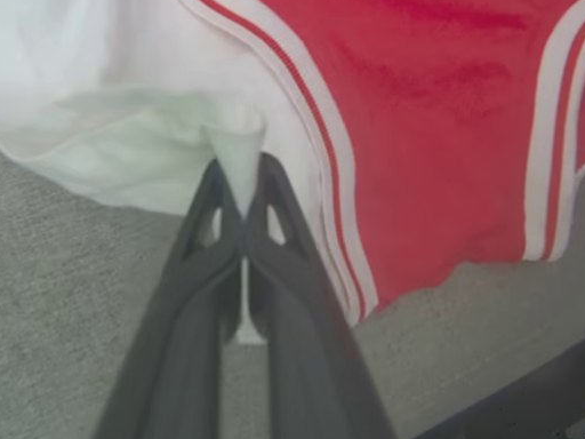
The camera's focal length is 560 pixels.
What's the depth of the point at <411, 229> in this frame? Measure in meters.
About 0.182 meters
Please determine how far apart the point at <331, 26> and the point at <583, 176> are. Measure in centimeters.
About 10.9 centimeters
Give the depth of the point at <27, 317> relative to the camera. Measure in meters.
About 0.161 meters
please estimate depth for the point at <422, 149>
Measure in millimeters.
About 182 millimeters
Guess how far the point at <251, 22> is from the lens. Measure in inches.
About 6.6 inches
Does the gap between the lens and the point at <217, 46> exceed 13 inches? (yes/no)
No
